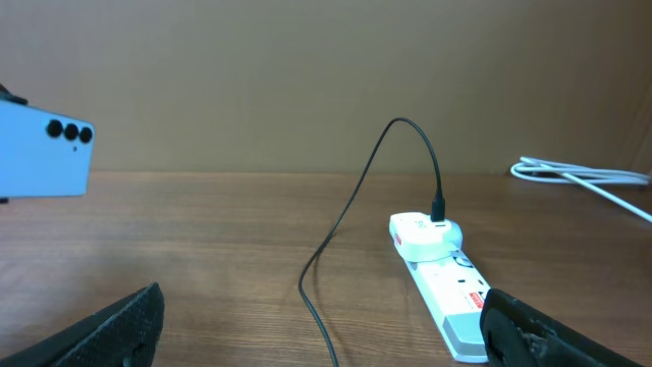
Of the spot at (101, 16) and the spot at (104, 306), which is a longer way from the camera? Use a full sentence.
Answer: As for the spot at (101, 16) and the spot at (104, 306), the farther away is the spot at (101, 16).
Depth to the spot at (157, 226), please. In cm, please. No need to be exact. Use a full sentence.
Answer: The spot at (157, 226) appears at a camera distance of 48 cm.
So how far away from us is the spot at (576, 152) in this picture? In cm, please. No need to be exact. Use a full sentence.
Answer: The spot at (576, 152) sits 61 cm from the camera.
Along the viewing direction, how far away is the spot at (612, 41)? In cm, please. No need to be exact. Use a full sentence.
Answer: The depth of the spot at (612, 41) is 53 cm.
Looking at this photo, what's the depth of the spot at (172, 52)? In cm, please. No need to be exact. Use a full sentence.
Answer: The estimated depth of the spot at (172, 52) from the camera is 57 cm.
